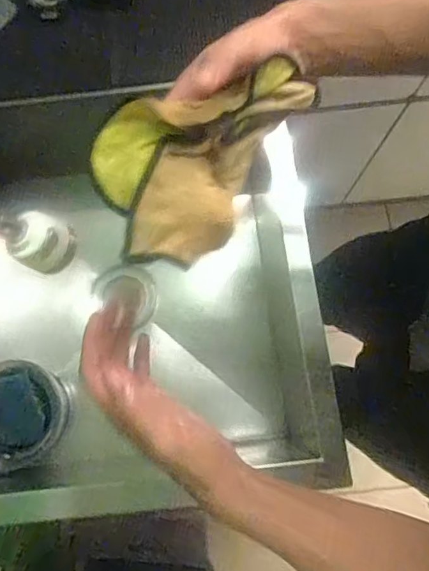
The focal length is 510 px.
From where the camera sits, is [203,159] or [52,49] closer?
[203,159]

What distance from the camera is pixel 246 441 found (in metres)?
0.87

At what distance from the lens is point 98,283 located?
0.93 meters

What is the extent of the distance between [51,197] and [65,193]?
0.087 feet

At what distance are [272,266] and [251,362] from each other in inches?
7.69

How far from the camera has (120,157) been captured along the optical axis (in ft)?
1.23

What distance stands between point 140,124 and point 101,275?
23.24 inches

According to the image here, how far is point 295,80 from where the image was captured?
1.283ft

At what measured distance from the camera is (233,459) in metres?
0.44

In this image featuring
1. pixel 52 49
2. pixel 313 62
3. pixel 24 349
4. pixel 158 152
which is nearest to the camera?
pixel 158 152

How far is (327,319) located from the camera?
2.629 ft

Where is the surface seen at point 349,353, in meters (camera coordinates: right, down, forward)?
(0.195, 0.092, 0.775)

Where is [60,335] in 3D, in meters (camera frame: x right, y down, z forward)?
(-0.273, 0.083, 0.919)

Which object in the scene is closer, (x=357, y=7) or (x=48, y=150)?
(x=357, y=7)

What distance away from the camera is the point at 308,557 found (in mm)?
402

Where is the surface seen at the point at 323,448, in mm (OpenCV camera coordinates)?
(124, 180, 629)

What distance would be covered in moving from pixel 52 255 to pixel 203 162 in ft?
0.54

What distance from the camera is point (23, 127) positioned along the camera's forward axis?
29.85 inches

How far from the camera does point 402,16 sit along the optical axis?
15.11 inches

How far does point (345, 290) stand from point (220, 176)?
1.447 feet

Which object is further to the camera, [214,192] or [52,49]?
[52,49]

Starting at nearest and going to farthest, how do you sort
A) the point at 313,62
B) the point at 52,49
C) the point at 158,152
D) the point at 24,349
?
the point at 158,152, the point at 313,62, the point at 52,49, the point at 24,349

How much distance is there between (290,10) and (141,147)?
0.542 feet
